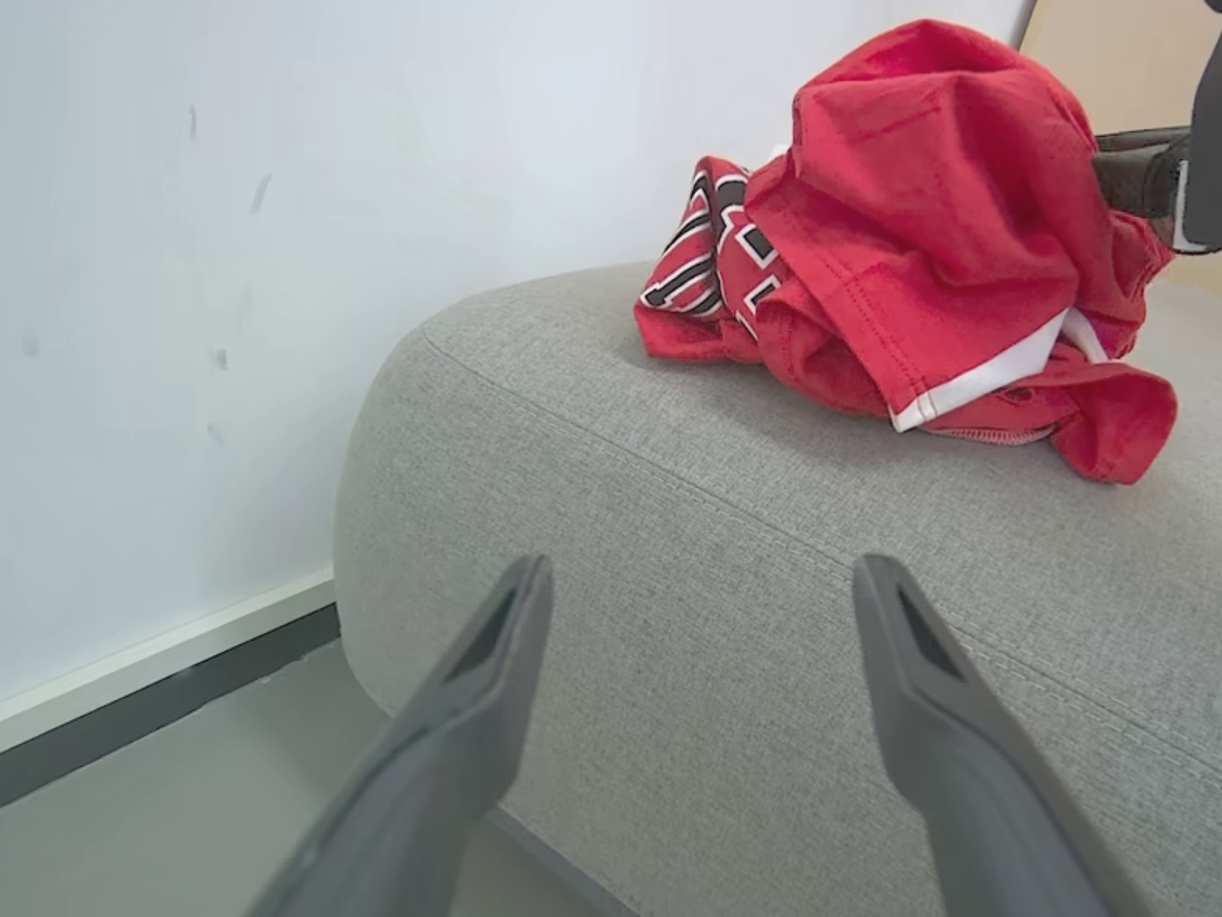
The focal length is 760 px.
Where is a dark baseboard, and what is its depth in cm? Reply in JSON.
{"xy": [13, 764], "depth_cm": 43.1}
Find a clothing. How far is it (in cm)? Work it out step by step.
Location: (946, 254)
Endpoints: (888, 419), (1001, 44)
Span in pixels = √((1001 - 888)² + (419 - 44)²) = 392 px
Real span ≈ 16.4 cm
Depth = focal length × real span / span in pixels = 760 × 16.4 / 392 = 31.8 cm
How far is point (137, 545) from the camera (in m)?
0.450
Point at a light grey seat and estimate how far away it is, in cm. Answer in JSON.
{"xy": [1132, 626], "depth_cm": 27.2}
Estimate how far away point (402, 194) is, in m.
0.495
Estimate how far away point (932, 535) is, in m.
0.293
